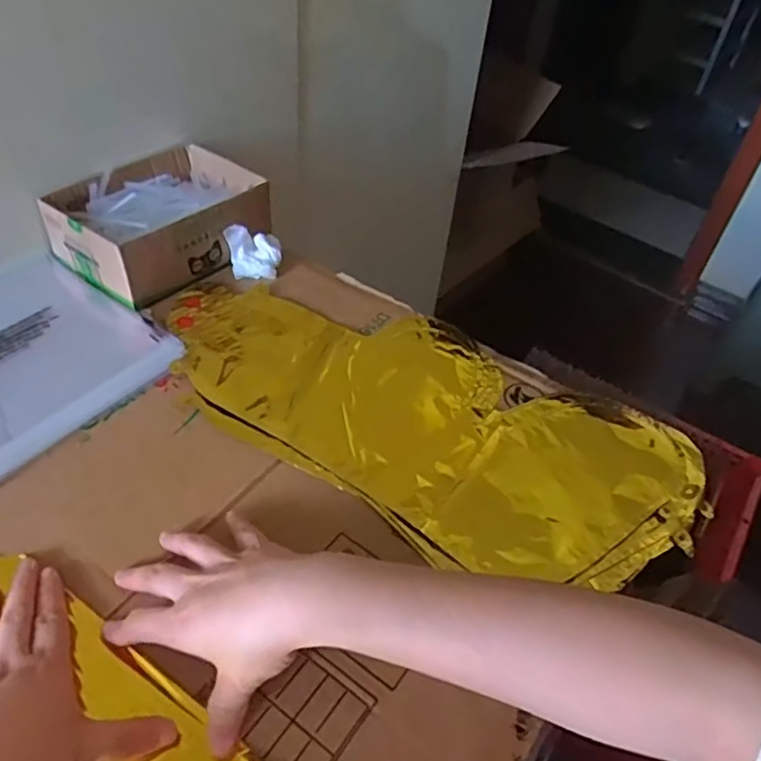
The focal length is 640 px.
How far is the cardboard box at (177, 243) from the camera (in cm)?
65.5
